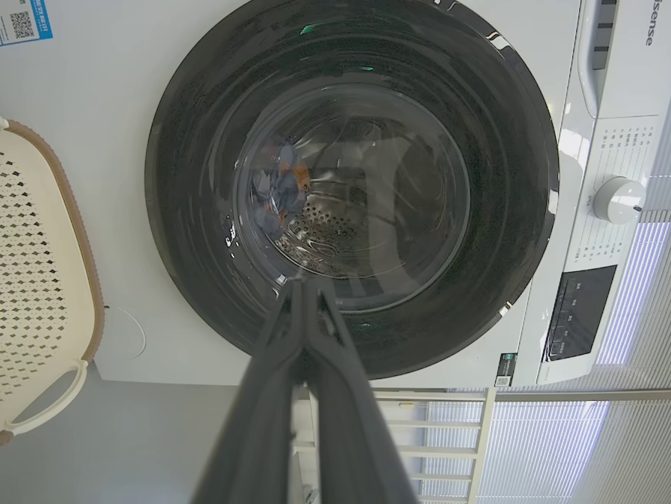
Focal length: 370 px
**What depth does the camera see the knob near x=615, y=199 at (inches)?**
Maybe 15.5 in.

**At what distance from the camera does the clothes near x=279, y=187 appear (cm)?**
Somewhere near 53.2 cm.

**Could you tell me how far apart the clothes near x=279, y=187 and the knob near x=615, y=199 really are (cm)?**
Roughly 41.0 cm in a straight line.

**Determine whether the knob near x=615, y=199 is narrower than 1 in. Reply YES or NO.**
NO

